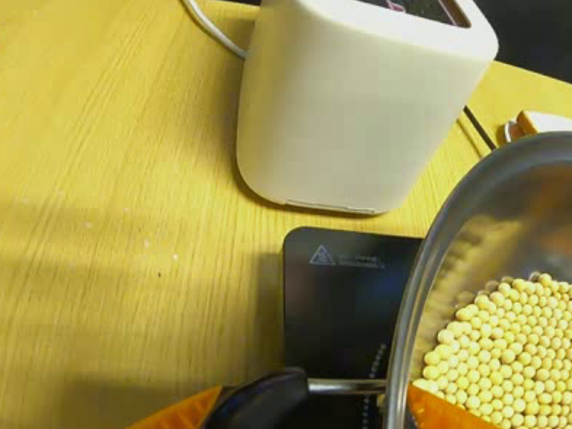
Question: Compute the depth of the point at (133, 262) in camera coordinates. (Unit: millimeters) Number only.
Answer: 276

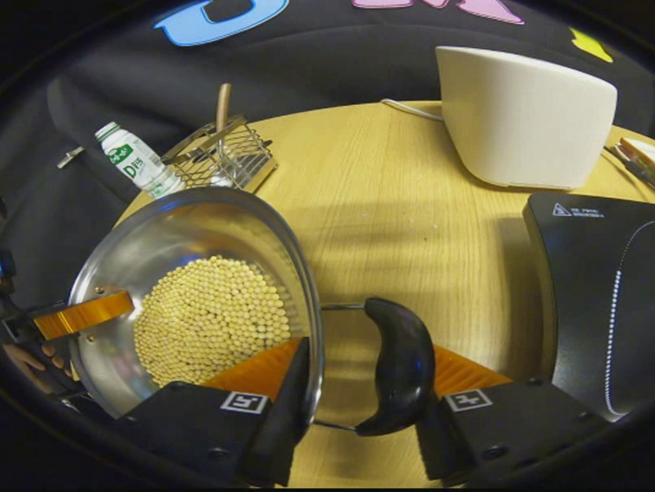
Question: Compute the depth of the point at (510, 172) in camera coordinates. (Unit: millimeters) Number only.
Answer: 161

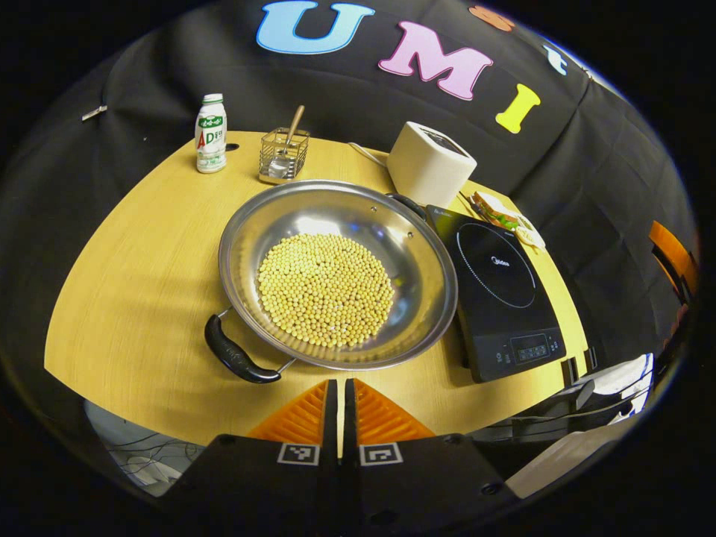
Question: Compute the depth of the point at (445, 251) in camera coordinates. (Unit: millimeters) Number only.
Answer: 301

